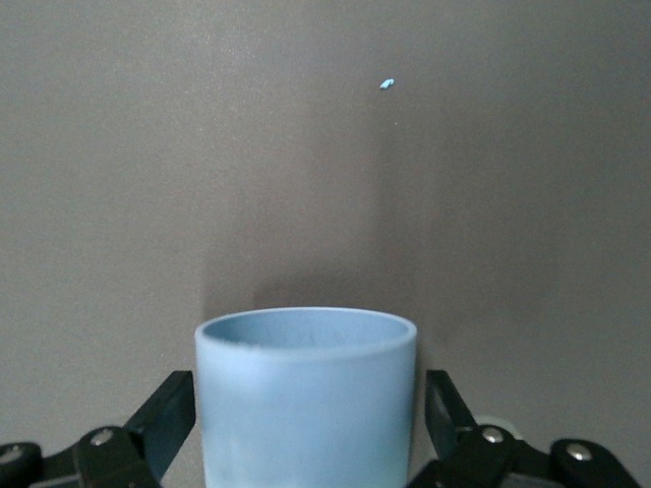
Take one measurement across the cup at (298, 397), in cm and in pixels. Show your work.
Physical span ≈ 8.1 cm
Opposite edges: (198, 397), (412, 397)
Span in pixels = 412 - 198 = 214 px
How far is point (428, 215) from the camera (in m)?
0.187
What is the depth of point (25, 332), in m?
0.178
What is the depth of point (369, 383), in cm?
13.2
